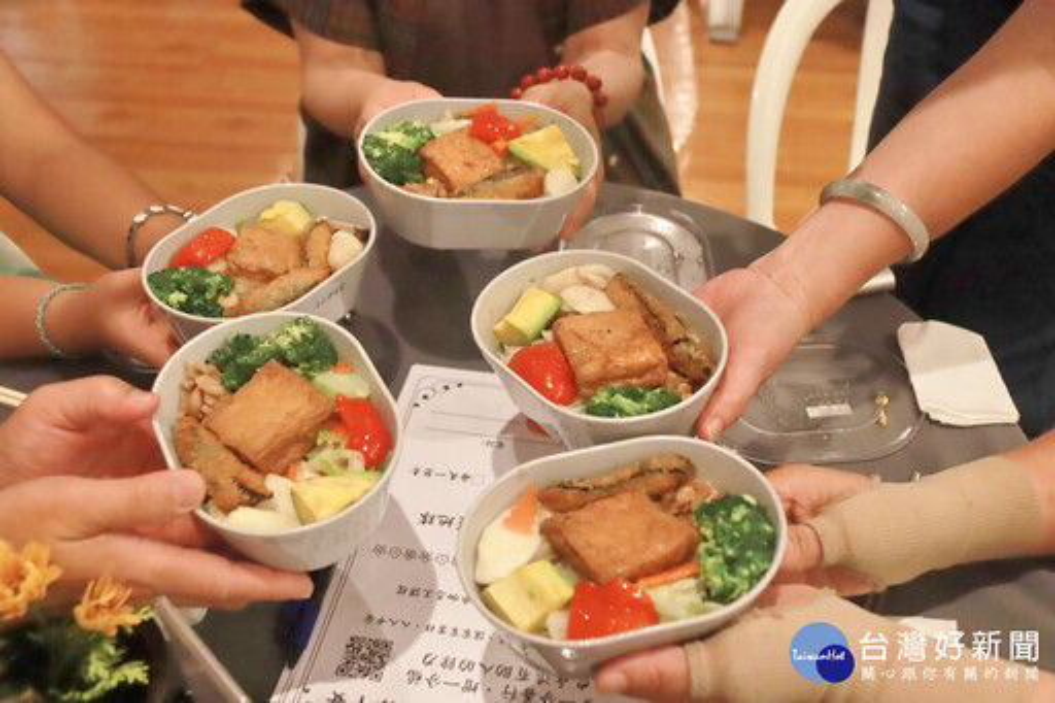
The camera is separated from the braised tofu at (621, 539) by 64.2 cm.
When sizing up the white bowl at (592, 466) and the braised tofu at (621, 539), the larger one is the white bowl.
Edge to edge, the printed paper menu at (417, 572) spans 19.5 cm.
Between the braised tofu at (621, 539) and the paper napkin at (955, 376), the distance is 30.1 cm.
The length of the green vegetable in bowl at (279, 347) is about 7.1 cm.
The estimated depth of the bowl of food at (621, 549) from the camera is 63.8 cm.
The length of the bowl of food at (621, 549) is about 16.8 cm.
